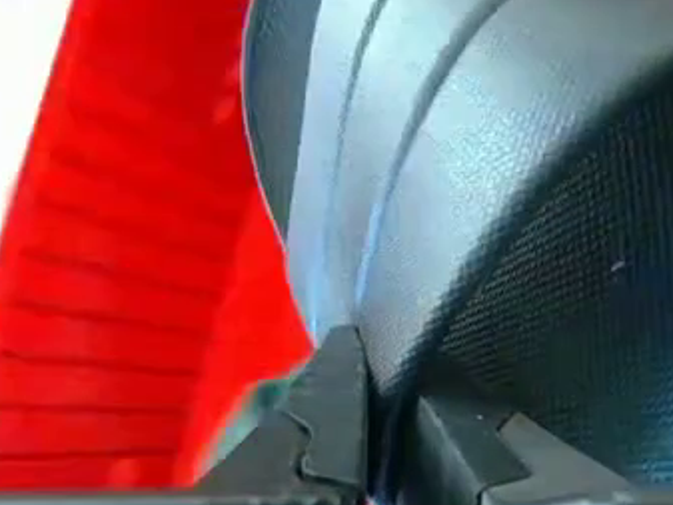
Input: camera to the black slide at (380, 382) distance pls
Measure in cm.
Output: Roughly 9.0 centimeters from the viewpoint.
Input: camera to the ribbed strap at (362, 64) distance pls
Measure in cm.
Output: Roughly 11.5 centimeters from the viewpoint.
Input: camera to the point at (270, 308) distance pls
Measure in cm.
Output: Roughly 52.1 centimeters from the viewpoint.
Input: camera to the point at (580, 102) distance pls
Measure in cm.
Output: Roughly 8.2 centimeters from the viewpoint.
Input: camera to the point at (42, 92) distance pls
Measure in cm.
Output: Roughly 40.9 centimeters from the viewpoint.
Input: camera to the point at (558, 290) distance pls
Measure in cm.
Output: Roughly 12.5 centimeters from the viewpoint.
